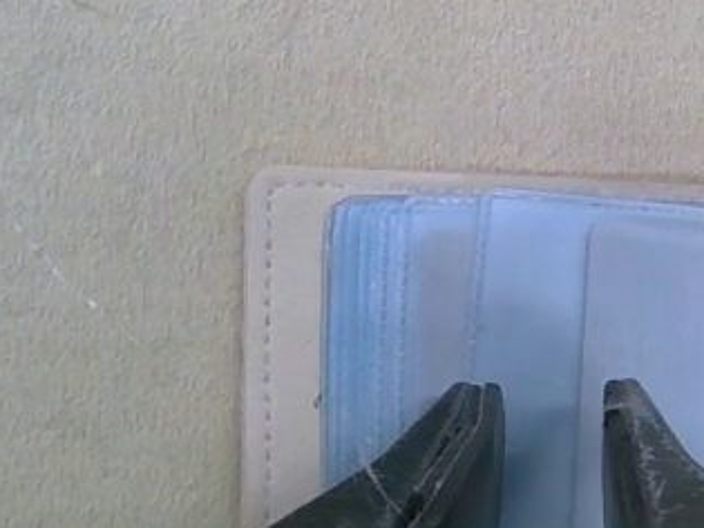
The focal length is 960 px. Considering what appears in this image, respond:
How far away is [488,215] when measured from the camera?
0.531 feet

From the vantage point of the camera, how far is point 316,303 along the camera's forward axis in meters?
0.16

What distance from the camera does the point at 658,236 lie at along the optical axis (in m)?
0.16

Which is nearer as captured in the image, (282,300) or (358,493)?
(358,493)

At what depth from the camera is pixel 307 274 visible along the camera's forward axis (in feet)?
0.53

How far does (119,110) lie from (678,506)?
0.10 meters

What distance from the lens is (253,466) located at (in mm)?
162

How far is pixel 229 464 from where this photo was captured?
0.531 feet

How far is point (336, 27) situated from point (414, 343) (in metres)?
0.05

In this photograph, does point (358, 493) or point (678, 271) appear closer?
point (358, 493)

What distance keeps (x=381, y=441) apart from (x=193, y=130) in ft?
0.19

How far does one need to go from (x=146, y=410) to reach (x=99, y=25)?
0.190 ft

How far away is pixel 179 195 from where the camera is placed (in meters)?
0.16

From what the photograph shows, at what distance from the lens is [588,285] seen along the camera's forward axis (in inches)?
6.25

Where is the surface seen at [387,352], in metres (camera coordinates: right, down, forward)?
(0.006, 0.015, 0.163)

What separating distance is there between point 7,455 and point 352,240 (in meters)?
0.06

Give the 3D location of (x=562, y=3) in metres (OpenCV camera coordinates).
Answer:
(0.036, -0.045, 0.162)

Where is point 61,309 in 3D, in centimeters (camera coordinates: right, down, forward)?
(-4.1, 0.7, 15.7)

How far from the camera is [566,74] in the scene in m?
0.16

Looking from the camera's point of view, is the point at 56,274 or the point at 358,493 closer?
the point at 358,493

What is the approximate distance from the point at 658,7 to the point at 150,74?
85 millimetres
